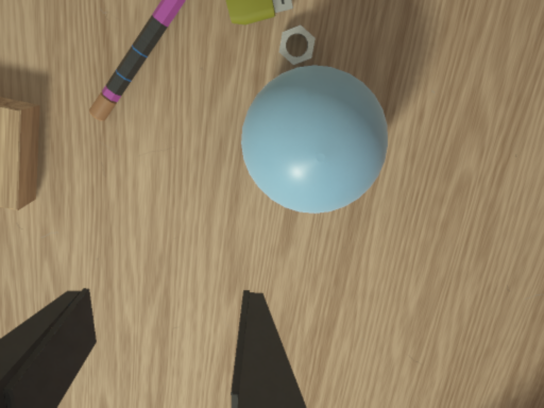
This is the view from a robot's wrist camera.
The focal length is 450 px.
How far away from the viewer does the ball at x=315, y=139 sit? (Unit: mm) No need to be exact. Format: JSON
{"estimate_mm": 176}

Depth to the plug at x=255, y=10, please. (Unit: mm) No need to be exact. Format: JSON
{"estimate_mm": 212}

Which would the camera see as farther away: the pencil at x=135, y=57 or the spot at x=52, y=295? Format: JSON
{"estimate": "spot at x=52, y=295"}

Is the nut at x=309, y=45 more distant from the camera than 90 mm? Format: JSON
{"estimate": true}

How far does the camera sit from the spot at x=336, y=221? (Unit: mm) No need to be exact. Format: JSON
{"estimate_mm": 258}

